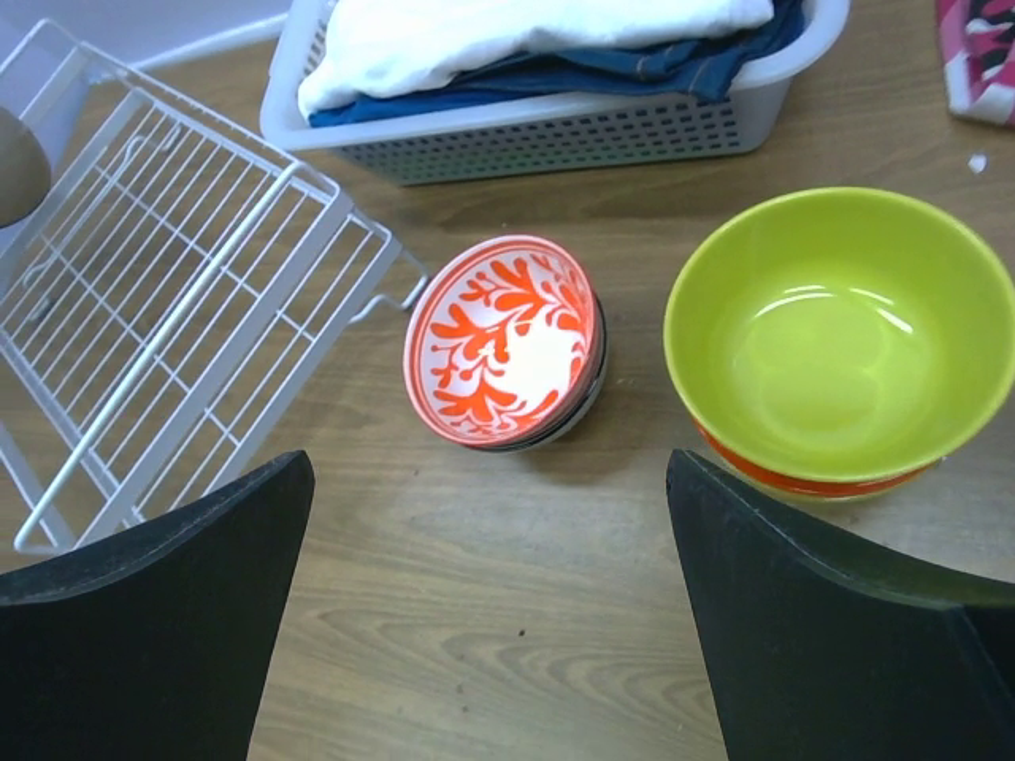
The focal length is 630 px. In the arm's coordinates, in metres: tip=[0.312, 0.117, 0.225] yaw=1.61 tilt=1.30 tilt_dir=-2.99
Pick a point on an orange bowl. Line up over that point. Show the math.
Orange bowl: at (501, 340)
Going straight down, the gripper lands at: (655, 562)
Offset right in the image ≈ -0.070 m
Offset up in the image ≈ 0.128 m
Image right, in the arm's axes = (cos(yaw), sin(yaw)) = (cos(1.61), sin(1.61)) = (-0.039, 0.999)
Image up, in the arm's axes = (-sin(yaw), cos(yaw)) = (-0.999, -0.039)
Move = offset right * image right + offset up * image up = -0.070 * (-0.039, 0.999) + 0.128 * (-0.999, -0.039) = (-0.125, -0.075) m
Target = tip + move = (0.312, 0.117) + (-0.125, -0.075) = (0.187, 0.042) m
Length of the move = sqrt((-0.125)^2 + (-0.075)^2) = 0.146 m
Lined up already (within 0.02 m)? 0.146 >= 0.02, so no
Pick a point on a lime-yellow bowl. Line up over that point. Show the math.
Lime-yellow bowl: at (841, 325)
Going straight down, the gripper lands at: (655, 562)
Offset right in the image ≈ 0.100 m
Offset up in the image ≈ 0.079 m
Image right, in the arm's axes = (cos(yaw), sin(yaw)) = (cos(1.61), sin(1.61)) = (-0.039, 0.999)
Image up, in the arm's axes = (-sin(yaw), cos(yaw)) = (-0.999, -0.039)
Move = offset right * image right + offset up * image up = 0.100 * (-0.039, 0.999) + 0.079 * (-0.999, -0.039) = (-0.083, 0.097) m
Target = tip + move = (0.312, 0.117) + (-0.083, 0.097) = (0.229, 0.214) m
Length of the move = sqrt((-0.083)^2 + 0.097^2) = 0.128 m
Lined up already (within 0.02 m)? 0.128 >= 0.02, so no
